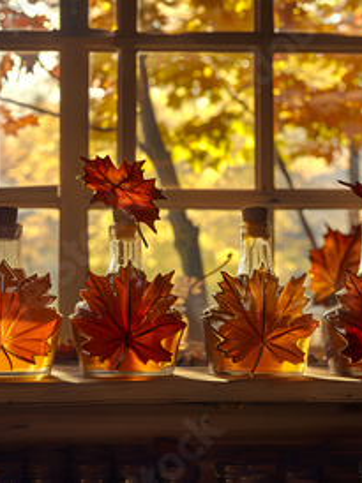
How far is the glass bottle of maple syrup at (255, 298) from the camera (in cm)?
102.1
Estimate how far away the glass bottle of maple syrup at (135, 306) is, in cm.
100.4
